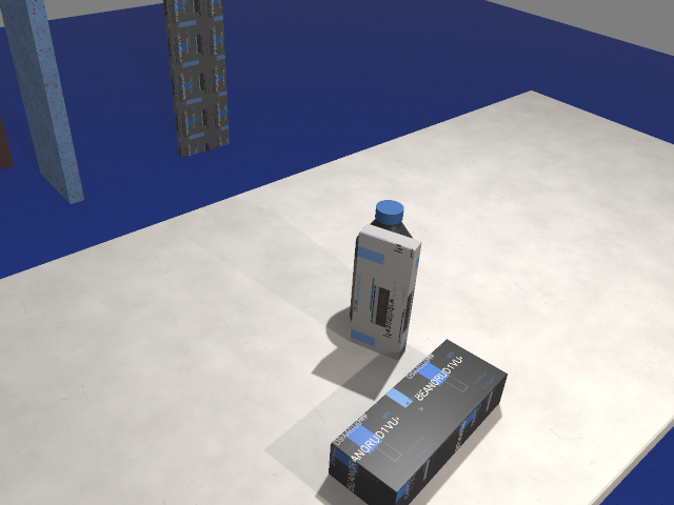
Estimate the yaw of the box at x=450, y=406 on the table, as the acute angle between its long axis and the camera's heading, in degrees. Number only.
39
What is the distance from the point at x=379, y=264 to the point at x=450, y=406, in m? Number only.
0.156
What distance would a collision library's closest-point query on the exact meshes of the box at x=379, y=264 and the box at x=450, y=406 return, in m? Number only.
0.040
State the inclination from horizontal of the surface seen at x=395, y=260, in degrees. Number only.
90
